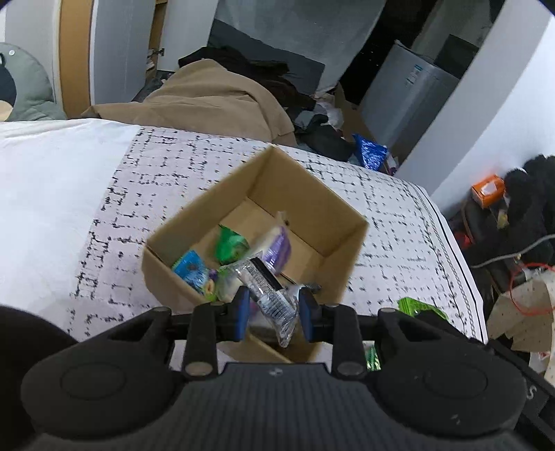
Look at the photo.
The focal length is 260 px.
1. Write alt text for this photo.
A black gripper reaches toward colourful packets in an open box on a patterned white cloth.
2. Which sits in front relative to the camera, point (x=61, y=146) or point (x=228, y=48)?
point (x=61, y=146)
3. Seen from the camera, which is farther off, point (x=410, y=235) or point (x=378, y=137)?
point (x=378, y=137)
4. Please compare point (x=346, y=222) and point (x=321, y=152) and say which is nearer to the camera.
point (x=346, y=222)
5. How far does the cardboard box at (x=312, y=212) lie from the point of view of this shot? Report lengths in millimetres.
325 mm
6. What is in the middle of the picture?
An open cardboard box
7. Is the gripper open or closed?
Open
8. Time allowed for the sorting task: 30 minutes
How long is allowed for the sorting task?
The sorting task is allowed 30 minutes.
